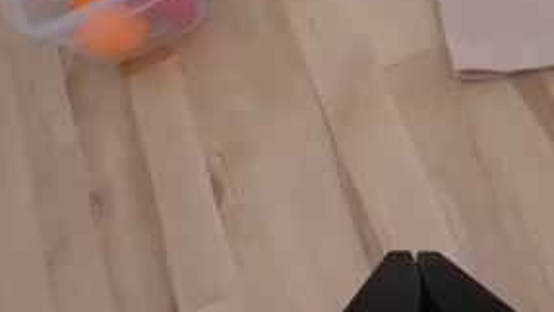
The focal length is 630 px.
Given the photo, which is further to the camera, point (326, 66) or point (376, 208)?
point (326, 66)

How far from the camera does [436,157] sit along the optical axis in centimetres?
39.4

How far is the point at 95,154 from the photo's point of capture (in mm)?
487

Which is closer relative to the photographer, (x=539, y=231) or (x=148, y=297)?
(x=539, y=231)

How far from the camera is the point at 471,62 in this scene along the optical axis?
1.307 feet

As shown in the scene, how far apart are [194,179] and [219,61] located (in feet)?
0.30

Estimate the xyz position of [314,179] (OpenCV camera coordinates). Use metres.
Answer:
(0.026, 0.016, 0.420)

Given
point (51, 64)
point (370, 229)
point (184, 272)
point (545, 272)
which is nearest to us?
point (545, 272)

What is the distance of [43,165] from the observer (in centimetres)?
50.1

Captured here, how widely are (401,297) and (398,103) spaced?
342mm

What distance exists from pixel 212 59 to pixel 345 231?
16.8 cm

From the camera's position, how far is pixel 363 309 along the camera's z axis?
0.262ft

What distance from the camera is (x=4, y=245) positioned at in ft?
1.62

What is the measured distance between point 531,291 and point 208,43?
0.29m

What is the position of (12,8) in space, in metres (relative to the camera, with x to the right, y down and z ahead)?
(-0.171, -0.097, 0.441)

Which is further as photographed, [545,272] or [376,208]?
[376,208]

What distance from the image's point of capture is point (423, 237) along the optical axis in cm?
38.3

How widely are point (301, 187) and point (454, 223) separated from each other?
0.343 feet

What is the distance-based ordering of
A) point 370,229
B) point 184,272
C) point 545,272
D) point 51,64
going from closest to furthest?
1. point 545,272
2. point 370,229
3. point 184,272
4. point 51,64

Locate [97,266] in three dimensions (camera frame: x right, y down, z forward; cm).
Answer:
(-12.3, 7.8, 45.9)

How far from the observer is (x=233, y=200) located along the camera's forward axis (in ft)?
1.43

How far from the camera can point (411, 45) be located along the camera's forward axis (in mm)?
423

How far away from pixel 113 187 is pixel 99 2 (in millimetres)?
133
